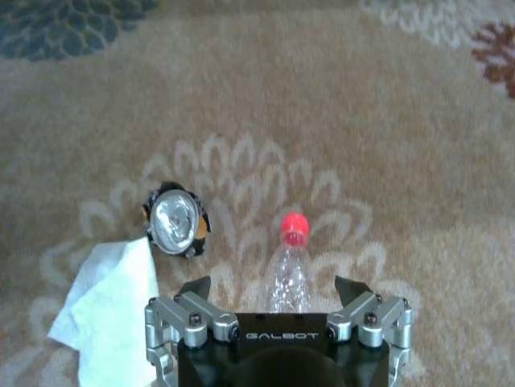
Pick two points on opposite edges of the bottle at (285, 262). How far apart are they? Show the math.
Real size ≈ 4.1 cm
Edge pixels: (270, 262), (306, 262)
Apparent size = 306 − 270 = 36 px
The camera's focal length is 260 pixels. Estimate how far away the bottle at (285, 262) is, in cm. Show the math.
Depth = focal length × real size ÷ apparent size = 260 × 4.1 ÷ 36 = 29.6 cm
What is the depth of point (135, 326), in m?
0.255
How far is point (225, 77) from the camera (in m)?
0.444
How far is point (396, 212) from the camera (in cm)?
35.0
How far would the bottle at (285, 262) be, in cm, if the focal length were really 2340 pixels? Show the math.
Depth = focal length × real size ÷ apparent size = 2340 × 4.1 ÷ 36 = 266.5 cm
